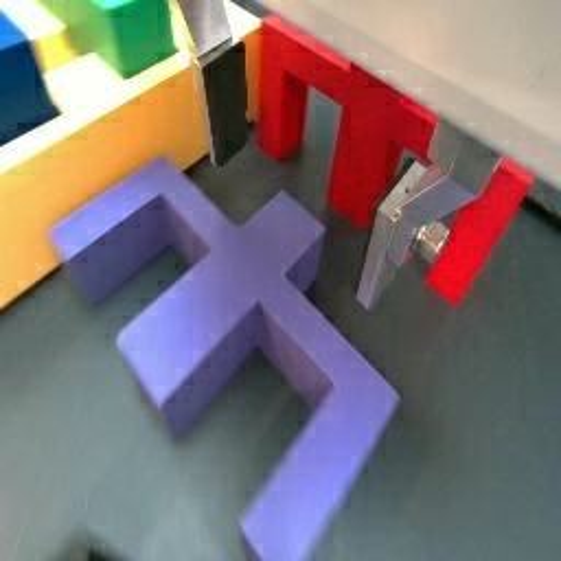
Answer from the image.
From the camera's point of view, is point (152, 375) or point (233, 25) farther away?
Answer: point (233, 25)
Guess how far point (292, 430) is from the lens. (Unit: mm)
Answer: 155
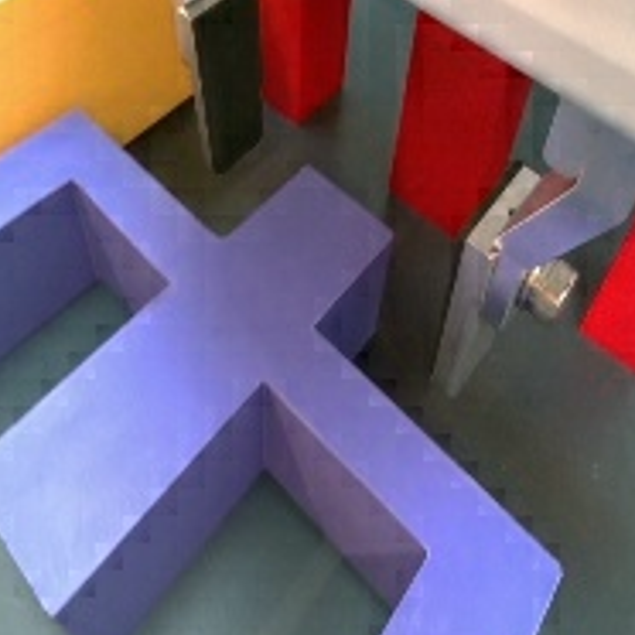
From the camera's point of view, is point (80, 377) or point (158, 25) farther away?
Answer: point (158, 25)
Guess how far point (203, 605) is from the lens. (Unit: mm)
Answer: 119
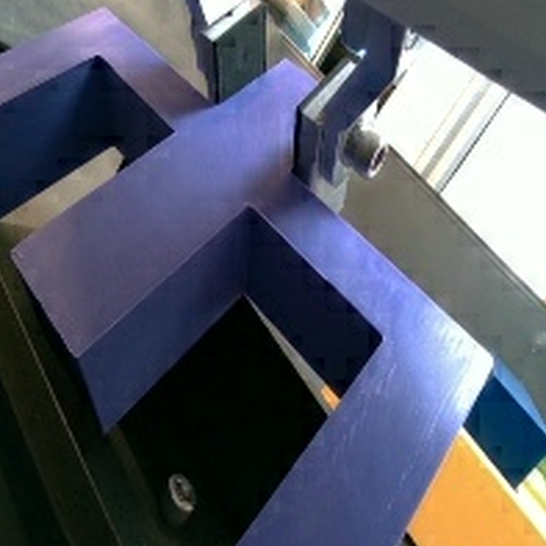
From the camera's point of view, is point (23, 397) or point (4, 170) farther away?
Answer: point (4, 170)
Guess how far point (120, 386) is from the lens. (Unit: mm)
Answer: 143
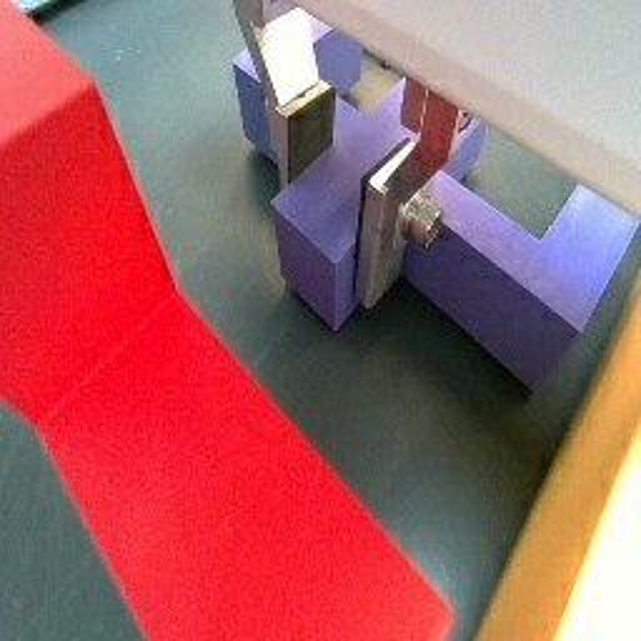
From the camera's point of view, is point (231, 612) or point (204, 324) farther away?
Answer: point (204, 324)
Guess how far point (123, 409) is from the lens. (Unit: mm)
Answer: 67
